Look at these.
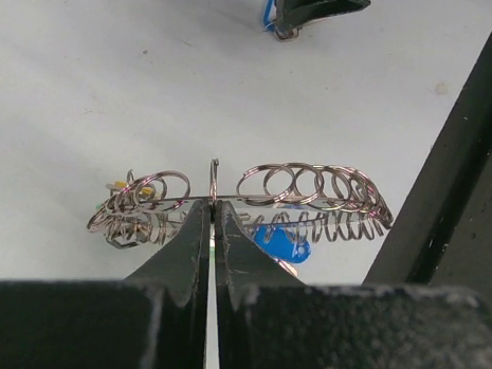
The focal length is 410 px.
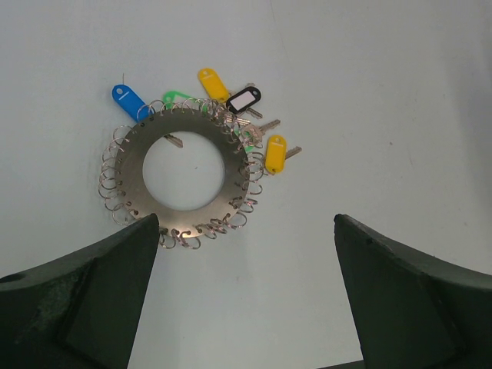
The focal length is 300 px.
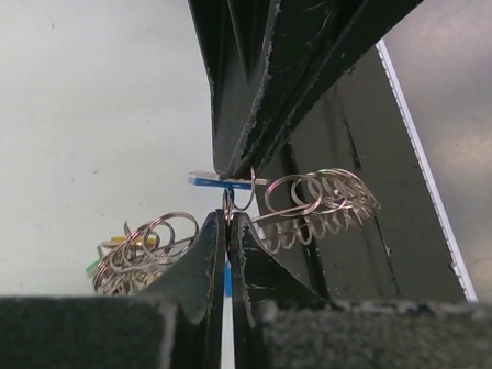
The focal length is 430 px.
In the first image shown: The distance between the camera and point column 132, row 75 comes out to thirteen inches.
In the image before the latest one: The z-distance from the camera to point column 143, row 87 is thirteen inches.
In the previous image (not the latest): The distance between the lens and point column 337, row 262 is thirteen inches.
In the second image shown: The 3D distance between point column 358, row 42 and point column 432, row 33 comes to six inches.
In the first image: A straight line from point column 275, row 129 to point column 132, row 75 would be five inches long.
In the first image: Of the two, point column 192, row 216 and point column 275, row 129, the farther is point column 275, row 129.
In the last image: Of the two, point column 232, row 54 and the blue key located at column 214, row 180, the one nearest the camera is point column 232, row 54.
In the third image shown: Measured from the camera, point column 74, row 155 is fifteen inches away.
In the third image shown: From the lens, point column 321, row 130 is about sixteen inches away.
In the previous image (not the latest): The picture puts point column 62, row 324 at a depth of three inches.
